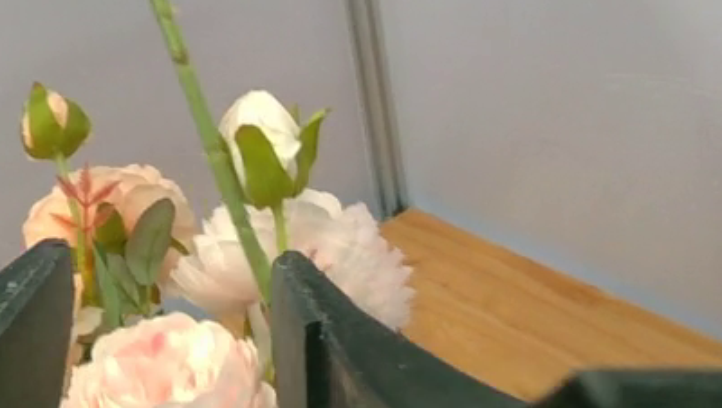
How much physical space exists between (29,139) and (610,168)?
0.629m

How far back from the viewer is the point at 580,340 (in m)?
0.805

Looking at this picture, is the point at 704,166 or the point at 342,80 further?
the point at 342,80

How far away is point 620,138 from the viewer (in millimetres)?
780

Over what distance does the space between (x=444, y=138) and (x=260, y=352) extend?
0.760 metres

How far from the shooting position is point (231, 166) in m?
0.213

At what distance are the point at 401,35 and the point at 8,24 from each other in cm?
46.0

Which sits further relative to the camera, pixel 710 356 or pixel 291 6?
pixel 291 6

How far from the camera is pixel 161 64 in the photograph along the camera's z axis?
32.65 inches

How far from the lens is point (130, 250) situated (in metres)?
0.303

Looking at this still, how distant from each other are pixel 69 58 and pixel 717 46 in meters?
0.583

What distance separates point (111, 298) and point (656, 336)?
2.069ft

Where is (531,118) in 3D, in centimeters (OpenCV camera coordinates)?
(17.1, -9.0, 85.0)

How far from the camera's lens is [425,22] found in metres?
0.906

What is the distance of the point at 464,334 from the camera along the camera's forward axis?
2.721 ft

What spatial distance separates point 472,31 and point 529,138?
12.8 centimetres

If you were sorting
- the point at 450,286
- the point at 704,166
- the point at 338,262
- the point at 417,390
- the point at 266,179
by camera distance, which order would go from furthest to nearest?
the point at 450,286, the point at 704,166, the point at 338,262, the point at 266,179, the point at 417,390

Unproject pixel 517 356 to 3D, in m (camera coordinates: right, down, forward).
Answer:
(0.144, 0.145, 0.797)

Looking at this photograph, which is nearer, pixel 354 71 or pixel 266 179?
pixel 266 179

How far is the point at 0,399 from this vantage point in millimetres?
95

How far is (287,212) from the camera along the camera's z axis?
0.234 metres

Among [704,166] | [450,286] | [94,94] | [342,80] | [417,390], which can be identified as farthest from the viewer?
[342,80]

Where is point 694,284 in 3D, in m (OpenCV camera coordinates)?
(0.298, 0.072, 0.790)
